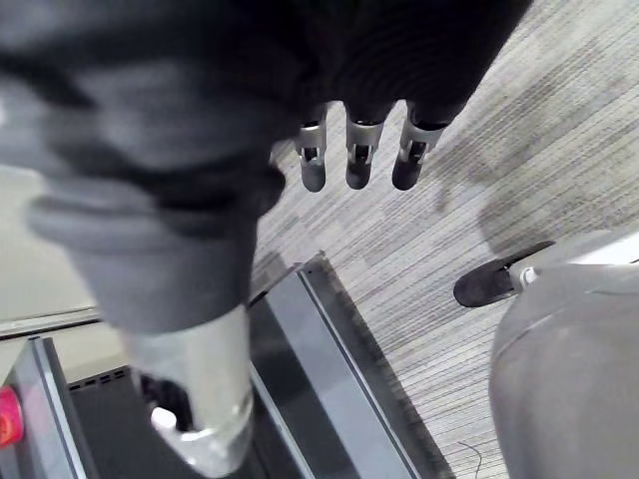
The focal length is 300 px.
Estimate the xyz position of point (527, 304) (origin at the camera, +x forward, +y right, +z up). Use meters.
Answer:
(0.213, 0.153, -0.037)

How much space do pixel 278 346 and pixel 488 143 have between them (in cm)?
55.2

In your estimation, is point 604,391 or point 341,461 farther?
point 341,461

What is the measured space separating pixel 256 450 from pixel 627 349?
27.75 inches

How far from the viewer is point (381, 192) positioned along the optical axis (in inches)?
25.13

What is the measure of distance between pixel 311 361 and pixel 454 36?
0.581 metres

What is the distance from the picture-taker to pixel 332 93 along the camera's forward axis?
0.229 ft

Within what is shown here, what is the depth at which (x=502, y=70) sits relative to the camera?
0.518 meters

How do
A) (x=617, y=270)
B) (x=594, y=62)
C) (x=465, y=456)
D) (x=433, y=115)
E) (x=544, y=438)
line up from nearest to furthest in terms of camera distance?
(x=433, y=115), (x=544, y=438), (x=617, y=270), (x=594, y=62), (x=465, y=456)

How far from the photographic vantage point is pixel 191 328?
67 millimetres

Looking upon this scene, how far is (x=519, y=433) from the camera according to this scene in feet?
0.507

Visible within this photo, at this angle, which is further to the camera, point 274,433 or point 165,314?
point 274,433

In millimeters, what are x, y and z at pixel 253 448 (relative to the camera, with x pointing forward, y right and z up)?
(661, -128, -431)

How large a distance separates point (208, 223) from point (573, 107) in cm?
64.6

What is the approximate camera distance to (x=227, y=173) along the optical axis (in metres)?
0.053

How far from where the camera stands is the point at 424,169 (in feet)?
1.942

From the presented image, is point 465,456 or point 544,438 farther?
point 465,456

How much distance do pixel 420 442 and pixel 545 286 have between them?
53.8 cm

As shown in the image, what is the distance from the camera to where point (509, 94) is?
51.6 cm

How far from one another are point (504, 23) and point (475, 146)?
56.9 centimetres

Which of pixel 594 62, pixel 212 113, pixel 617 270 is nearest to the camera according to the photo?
pixel 212 113

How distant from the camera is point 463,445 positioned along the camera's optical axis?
1.935 ft

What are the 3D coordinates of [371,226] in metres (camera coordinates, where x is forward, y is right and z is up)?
(0.656, 0.132, 0.056)
